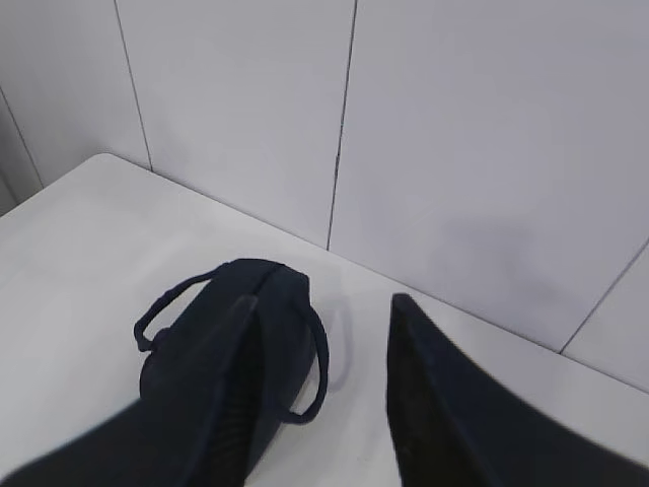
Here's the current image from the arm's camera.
Q1. How far is the grey panelled wall at <426, 152> to point <186, 129>?
A1. about 42.4 centimetres

Q2. Could you check which is nearer to the camera, point <307, 170> or the bag at <238, 350>?
A2. the bag at <238, 350>

Q3. Can you tell me which is farther away, the grey panelled wall at <426, 152> or point <498, 298>?
A3. point <498, 298>

Q4. Camera-to-point <628, 278> range?
A4. about 60.8 centimetres

Q5. At what distance from the camera does point <329, 33> appear?
A5. about 59.2 centimetres

Q6. Need depth of point <91, 226> from the camera.
A6. about 88.1 centimetres

